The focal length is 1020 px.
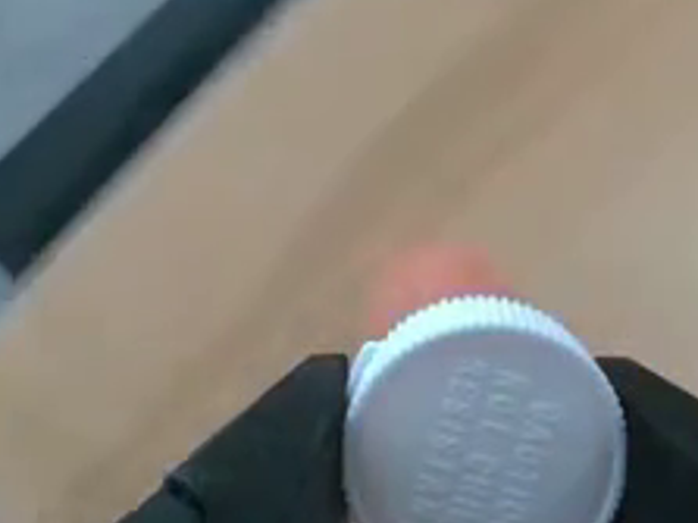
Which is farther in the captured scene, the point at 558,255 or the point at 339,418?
the point at 558,255

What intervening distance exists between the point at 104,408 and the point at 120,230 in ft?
0.109

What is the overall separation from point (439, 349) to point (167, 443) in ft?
0.355

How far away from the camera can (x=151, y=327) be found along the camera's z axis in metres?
0.190

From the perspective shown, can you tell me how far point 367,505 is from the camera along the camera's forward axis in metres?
0.090

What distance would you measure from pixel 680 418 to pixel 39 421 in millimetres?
132

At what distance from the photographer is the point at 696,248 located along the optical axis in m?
0.189

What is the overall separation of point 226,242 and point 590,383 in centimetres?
11.3

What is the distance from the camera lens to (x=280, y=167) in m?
0.194

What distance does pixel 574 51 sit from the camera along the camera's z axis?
197 mm

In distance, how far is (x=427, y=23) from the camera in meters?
0.199

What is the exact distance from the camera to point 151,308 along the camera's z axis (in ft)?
0.625

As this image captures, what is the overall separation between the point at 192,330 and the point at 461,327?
108 millimetres

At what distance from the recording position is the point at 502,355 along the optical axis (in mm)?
89

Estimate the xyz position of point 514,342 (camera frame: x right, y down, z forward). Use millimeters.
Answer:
(15, 7, 89)

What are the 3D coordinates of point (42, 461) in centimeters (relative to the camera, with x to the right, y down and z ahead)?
(-5.5, 3.6, 18.7)

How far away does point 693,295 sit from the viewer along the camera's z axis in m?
0.188

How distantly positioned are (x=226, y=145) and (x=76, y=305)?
4.1 centimetres

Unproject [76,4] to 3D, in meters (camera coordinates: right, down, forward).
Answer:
(-0.337, -0.319, 1.265)
